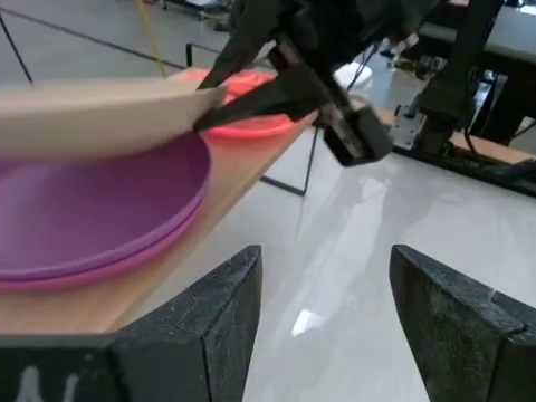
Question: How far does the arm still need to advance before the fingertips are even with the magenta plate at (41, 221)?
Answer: 13.9 centimetres

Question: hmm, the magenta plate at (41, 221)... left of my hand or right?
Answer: left

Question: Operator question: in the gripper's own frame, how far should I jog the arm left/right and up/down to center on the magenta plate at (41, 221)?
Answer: left 19.3 centimetres / down 4.4 centimetres

